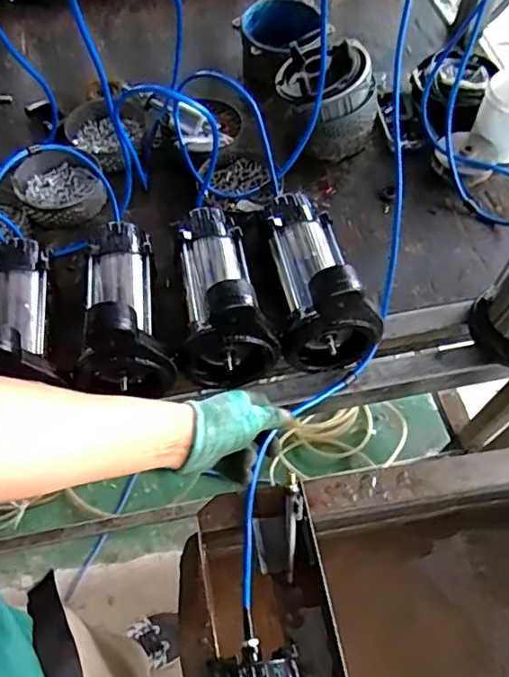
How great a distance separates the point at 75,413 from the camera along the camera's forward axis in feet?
1.524

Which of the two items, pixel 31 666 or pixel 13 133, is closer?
pixel 31 666

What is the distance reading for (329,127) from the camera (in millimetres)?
893

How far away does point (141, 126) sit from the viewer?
0.987 metres

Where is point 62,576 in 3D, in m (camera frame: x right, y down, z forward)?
(-0.455, 0.566, 1.291)

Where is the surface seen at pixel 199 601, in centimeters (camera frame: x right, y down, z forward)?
(-5.9, 27.9, 58.9)

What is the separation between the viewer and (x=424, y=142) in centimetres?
92.6

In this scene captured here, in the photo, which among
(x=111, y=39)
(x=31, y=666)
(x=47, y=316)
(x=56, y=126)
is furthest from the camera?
(x=111, y=39)

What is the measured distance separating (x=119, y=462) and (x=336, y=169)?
2.139ft

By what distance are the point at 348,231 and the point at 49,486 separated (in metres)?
0.592

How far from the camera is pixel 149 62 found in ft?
3.950

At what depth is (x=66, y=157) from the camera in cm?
89.9

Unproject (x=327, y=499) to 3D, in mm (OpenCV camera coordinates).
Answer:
(83, 186, 654)

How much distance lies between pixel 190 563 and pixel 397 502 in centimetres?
24.5

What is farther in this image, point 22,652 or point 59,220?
point 59,220

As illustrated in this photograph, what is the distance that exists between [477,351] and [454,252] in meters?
0.167

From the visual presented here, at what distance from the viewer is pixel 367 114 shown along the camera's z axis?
914mm

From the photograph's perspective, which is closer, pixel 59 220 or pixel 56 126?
pixel 59 220

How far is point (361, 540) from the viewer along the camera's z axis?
78.4 centimetres

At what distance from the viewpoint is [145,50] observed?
1.205m

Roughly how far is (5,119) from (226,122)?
16.50 inches

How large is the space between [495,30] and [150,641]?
237.2cm

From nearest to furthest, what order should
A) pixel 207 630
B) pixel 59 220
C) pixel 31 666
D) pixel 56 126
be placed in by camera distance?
pixel 31 666 → pixel 207 630 → pixel 59 220 → pixel 56 126
